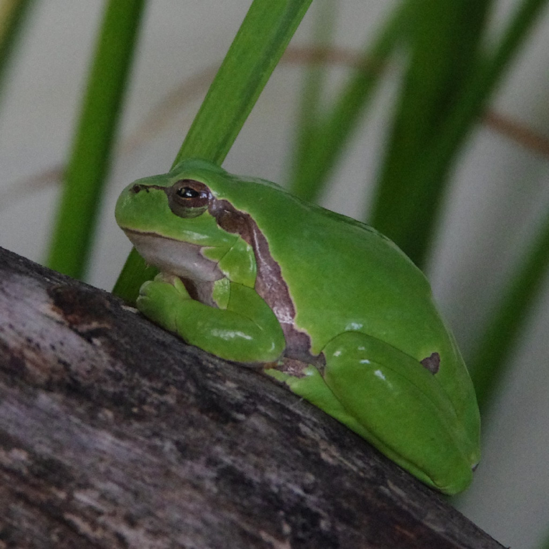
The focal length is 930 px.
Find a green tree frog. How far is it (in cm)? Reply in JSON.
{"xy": [308, 310], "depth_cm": 8.9}
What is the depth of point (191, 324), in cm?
8.6
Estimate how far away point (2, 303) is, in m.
0.074
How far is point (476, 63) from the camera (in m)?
0.103
